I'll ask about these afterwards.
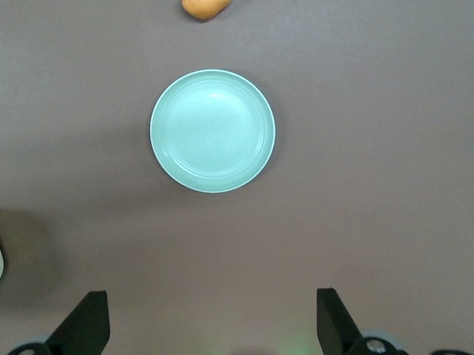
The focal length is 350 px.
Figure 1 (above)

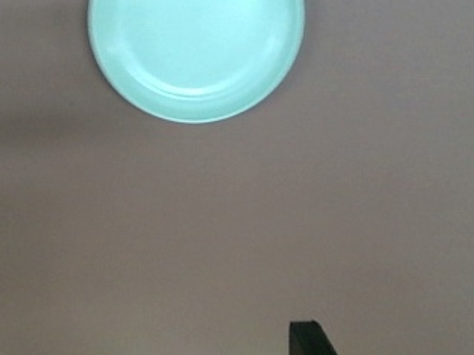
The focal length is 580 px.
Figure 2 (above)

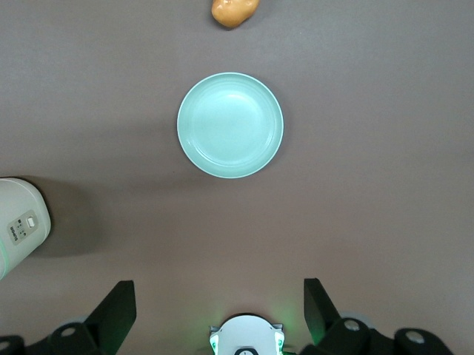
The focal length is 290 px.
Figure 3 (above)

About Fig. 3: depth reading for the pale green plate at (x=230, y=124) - 21.4 in
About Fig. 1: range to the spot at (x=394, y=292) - 26.8 in
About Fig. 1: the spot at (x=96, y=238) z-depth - 24.8 in
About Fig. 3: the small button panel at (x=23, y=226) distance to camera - 20.5 in
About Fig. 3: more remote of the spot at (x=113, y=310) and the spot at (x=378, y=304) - The spot at (x=378, y=304)
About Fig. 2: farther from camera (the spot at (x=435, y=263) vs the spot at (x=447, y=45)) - The spot at (x=435, y=263)
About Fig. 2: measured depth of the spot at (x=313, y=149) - 24.4 in
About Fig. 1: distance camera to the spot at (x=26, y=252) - 24.9 in
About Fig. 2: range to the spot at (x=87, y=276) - 25.5 in
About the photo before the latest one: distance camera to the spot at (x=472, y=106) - 24.5 in
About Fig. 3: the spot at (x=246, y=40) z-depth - 19.9 in
